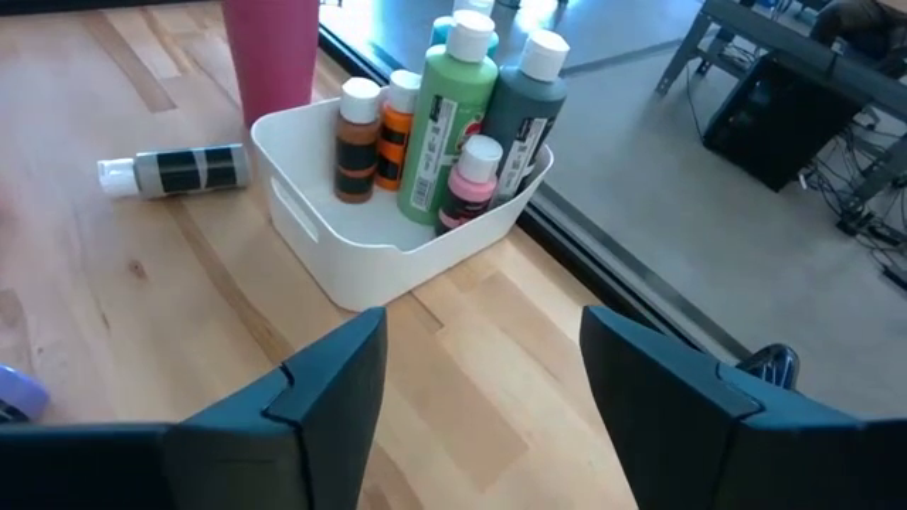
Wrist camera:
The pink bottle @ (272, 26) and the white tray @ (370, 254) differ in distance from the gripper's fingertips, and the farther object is the pink bottle.
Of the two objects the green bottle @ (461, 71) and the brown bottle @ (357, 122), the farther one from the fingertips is the brown bottle.
